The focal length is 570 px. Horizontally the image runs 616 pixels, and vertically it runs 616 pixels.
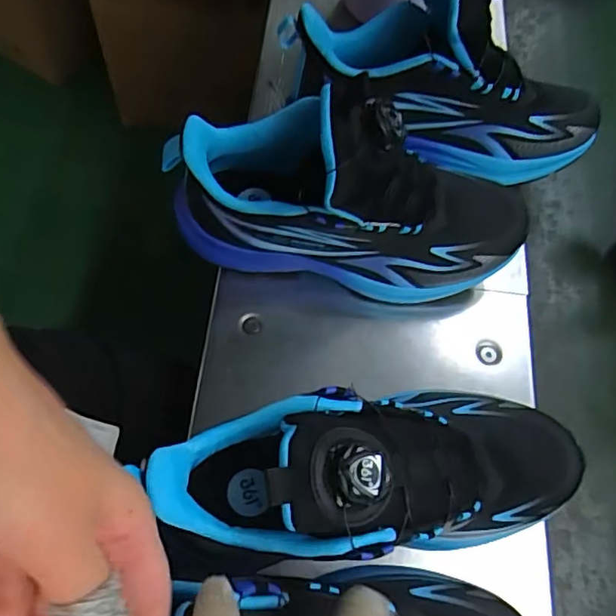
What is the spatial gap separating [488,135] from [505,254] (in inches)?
3.90

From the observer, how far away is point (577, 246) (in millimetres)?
512

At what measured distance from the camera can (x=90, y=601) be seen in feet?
0.593

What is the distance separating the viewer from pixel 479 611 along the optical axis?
29.4 centimetres

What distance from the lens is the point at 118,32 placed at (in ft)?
3.723

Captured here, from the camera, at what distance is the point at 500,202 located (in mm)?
399

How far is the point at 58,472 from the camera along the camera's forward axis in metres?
0.182

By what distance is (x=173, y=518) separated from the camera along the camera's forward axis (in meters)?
0.249

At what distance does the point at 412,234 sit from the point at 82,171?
97.5 cm

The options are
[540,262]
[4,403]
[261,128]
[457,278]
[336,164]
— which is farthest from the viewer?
[540,262]

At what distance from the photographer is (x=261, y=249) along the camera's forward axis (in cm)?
39.5

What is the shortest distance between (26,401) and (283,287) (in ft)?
0.903

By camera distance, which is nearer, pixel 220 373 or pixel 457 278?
pixel 457 278

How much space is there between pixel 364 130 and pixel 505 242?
14.6 centimetres

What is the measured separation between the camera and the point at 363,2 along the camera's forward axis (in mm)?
578

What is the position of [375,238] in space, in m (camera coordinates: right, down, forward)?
(0.043, -0.045, 0.374)

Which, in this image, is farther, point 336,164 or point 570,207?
point 570,207

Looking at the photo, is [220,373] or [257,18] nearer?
[220,373]

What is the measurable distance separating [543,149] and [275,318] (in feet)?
0.820

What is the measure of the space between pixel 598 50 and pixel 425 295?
0.427 m

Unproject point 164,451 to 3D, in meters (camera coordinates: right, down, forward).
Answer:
(-0.067, 0.067, 0.258)

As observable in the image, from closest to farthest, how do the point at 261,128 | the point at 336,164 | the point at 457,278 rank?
the point at 336,164 < the point at 261,128 < the point at 457,278

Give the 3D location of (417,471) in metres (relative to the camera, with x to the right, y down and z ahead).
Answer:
(0.053, 0.081, 0.282)
